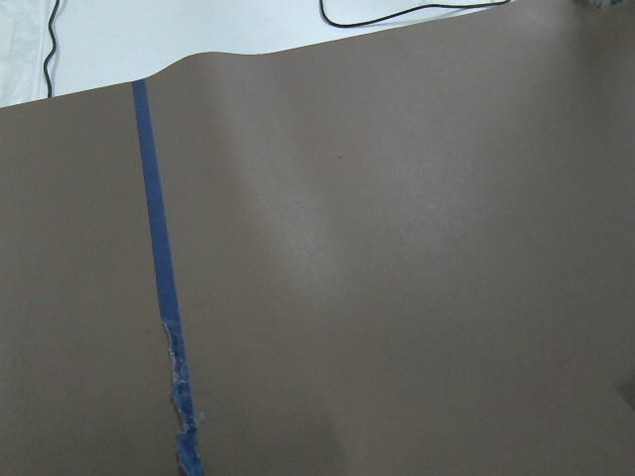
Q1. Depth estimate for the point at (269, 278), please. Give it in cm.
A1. 26.1 cm

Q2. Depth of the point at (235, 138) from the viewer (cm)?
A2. 31.7 cm

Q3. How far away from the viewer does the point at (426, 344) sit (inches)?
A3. 9.5 in

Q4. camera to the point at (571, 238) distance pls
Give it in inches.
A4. 10.7 in

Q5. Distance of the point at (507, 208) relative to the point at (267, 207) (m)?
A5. 0.148 m

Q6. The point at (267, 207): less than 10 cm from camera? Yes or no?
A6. No

